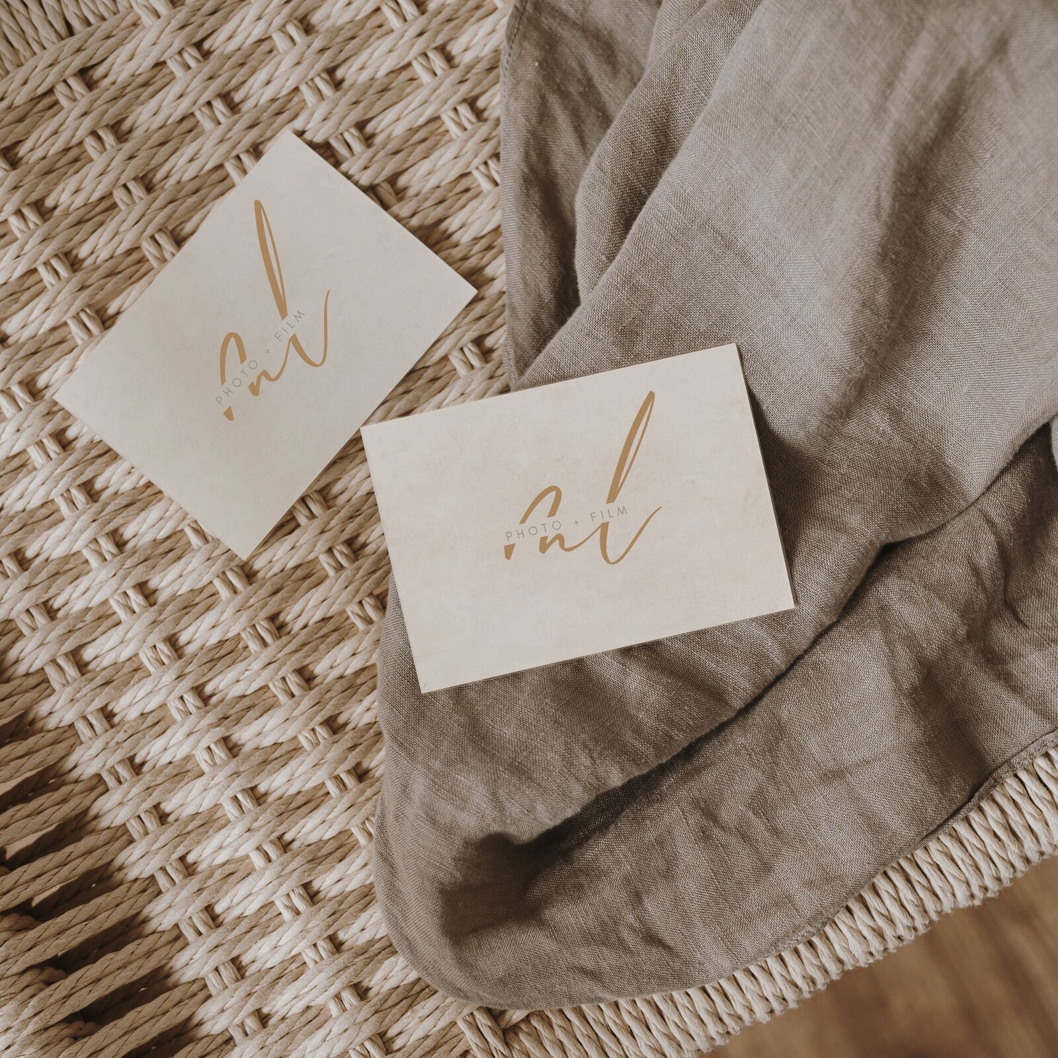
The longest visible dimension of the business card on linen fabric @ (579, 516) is 14.7 centimetres.
